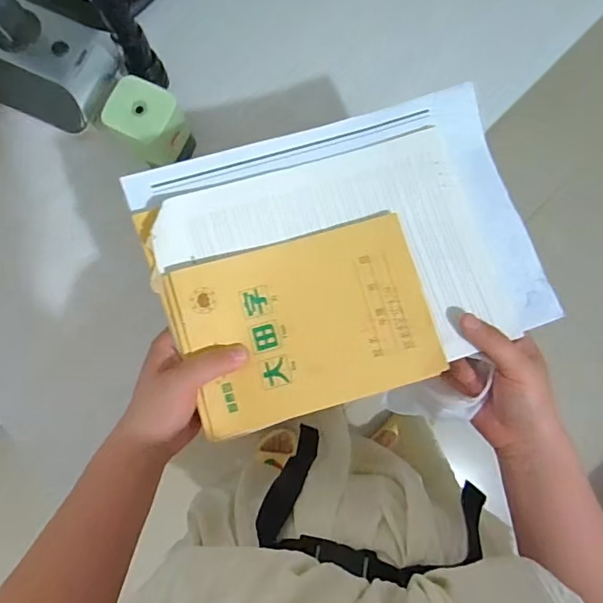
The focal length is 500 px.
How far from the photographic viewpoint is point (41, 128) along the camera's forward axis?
0.61 m

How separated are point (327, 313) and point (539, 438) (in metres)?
0.18

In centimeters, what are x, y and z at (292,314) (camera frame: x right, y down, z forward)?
(-0.7, 1.0, 38.8)

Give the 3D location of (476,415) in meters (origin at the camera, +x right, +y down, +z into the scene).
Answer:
(0.145, 0.094, 0.413)

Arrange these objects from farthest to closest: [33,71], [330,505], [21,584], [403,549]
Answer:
[33,71], [330,505], [403,549], [21,584]

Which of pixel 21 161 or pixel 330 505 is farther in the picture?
pixel 21 161

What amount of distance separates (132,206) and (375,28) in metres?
0.44

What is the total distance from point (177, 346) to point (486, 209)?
273mm

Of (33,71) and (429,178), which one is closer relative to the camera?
(429,178)

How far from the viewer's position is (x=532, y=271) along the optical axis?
40.3 centimetres

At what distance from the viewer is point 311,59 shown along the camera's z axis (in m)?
0.63

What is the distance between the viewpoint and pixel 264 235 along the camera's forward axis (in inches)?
15.57

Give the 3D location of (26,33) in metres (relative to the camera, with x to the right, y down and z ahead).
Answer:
(-0.328, -0.320, 0.595)

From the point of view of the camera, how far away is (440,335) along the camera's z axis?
0.39m

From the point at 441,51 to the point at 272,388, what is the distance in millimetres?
498

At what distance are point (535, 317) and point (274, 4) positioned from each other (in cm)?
51.7

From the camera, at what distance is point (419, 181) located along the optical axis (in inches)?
16.14

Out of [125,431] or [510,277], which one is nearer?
[125,431]

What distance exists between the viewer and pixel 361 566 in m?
0.35

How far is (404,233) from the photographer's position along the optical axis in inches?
15.89

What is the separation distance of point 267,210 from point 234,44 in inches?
14.15

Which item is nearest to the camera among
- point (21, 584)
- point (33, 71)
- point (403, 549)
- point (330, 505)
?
point (21, 584)

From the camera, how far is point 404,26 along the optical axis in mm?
635
